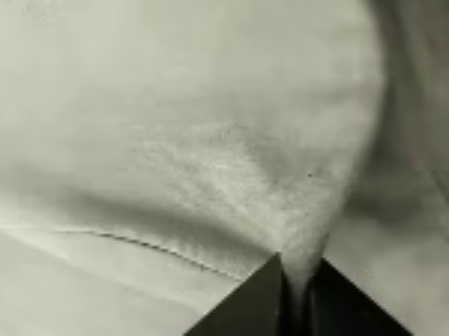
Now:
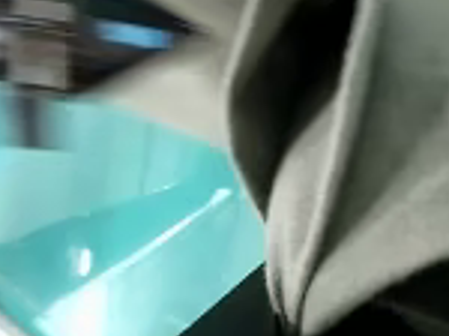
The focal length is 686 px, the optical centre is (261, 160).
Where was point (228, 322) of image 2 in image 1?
on the gripper
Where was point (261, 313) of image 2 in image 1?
on the gripper
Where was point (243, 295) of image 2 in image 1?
on the gripper
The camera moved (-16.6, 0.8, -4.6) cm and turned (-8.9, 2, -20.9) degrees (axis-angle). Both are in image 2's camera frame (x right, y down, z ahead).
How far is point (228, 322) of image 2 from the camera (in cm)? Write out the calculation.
Match in image 1: it moves with the camera, so can't triangulate
Depth by eye: about 14.8 cm
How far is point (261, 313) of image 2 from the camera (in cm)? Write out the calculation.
Match in image 1: it moves with the camera, so can't triangulate
Depth by eye: about 15.5 cm
